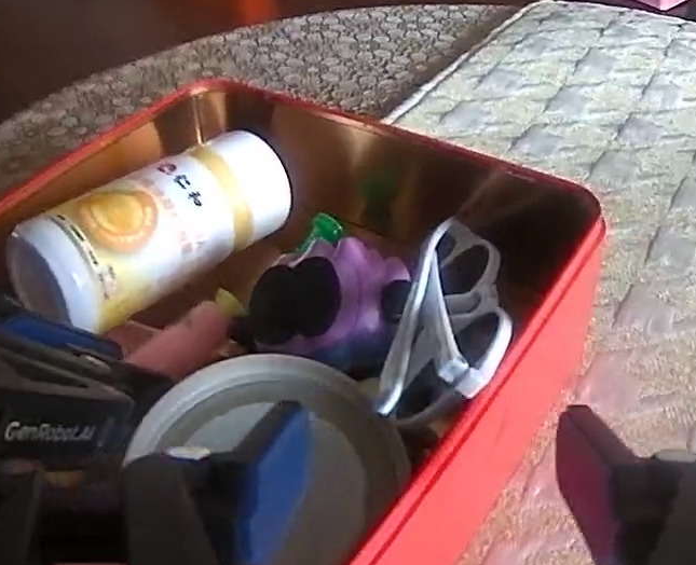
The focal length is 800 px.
**Question:** So how far away from us is the spot at pixel (152, 178) in this picture? Measure in metres.
**Answer:** Close to 0.277 m.

**Question:** Depth comparison between the spot at pixel (111, 393) and the spot at pixel (148, 14): which is farther?
**Answer:** I'd go with the spot at pixel (148, 14).

**Question:** Which of the spot at pixel (289, 332) and the spot at pixel (65, 533) is at the greater distance from the camera?
**Answer:** The spot at pixel (289, 332) is further.

**Question:** Estimate the distance between the camera and the spot at pixel (359, 449). Measure in metres.
**Answer:** Roughly 0.207 m.

**Question:** Now find how far the spot at pixel (65, 533) is from the spot at pixel (111, 393). Measure in metres.
**Answer:** About 0.099 m.

**Question:** How much distance separates the camera from the spot at pixel (603, 182)? Measure in metres.
**Answer:** It's roughly 0.371 m from the lens.

